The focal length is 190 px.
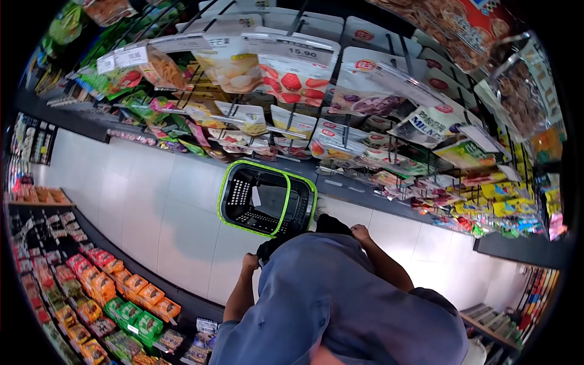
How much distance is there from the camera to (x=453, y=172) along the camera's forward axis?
1.736 ft

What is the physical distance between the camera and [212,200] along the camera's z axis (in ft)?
5.148

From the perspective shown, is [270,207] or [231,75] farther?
[270,207]

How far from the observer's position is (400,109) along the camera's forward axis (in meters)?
0.378

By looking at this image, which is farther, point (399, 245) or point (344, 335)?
point (399, 245)

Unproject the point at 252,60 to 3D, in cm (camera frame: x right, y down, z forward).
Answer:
(-7.8, -25.5, 32.5)

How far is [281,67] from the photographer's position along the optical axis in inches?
11.17

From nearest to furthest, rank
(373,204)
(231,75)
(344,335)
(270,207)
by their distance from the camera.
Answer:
(344,335)
(231,75)
(373,204)
(270,207)

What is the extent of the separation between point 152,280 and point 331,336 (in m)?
1.858

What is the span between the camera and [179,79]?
1.180 feet

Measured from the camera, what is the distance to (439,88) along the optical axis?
249 mm

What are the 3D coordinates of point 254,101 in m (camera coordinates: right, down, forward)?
(-0.130, -0.301, 0.636)

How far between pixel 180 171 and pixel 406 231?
214.8 cm

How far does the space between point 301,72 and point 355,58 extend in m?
0.100

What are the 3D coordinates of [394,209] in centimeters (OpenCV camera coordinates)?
(83.9, 21.4, 132.0)

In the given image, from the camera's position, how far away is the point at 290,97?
0.377 metres

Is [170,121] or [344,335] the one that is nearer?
[344,335]

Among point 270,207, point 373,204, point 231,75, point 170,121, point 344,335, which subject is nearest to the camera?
point 344,335

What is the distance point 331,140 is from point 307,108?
0.142 metres

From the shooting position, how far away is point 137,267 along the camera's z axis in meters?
1.165

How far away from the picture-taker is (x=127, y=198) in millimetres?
1367

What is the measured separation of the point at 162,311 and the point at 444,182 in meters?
2.021

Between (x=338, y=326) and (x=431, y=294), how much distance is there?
0.198 m
